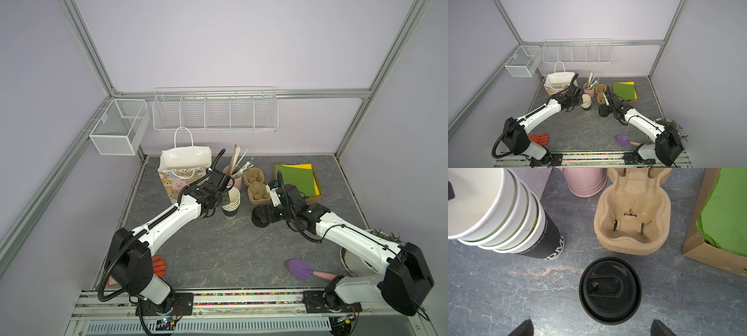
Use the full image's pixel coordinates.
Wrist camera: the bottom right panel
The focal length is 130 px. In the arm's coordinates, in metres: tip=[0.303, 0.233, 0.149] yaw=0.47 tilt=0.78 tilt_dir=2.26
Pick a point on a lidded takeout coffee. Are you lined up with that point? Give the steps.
Lidded takeout coffee: pixel (610, 290)
Where the gripper would land if lowered straight down: (602, 313)
Gap right in the image ~ 0.010 m
Gap up in the image ~ 0.027 m
Image right, in the arm's axes = (cos(yaw), sin(yaw)) = (cos(0.47), sin(0.47)) = (0.892, 0.453)
Image up, in the arm's axes = (-sin(yaw), cos(yaw)) = (-0.453, 0.892)
Move = gap right * image right + gap up * image up = 0.010 * (0.892, 0.453) + 0.027 * (-0.453, 0.892) = (-0.003, 0.029) m
Target = tip + move = (0.303, 0.233) + (-0.003, 0.029) = (0.300, 0.262) m
Length of the move = sqrt((-0.003)**2 + 0.029**2) = 0.029 m
Lined up (within 0.02 m)? 0.029 >= 0.02, so no
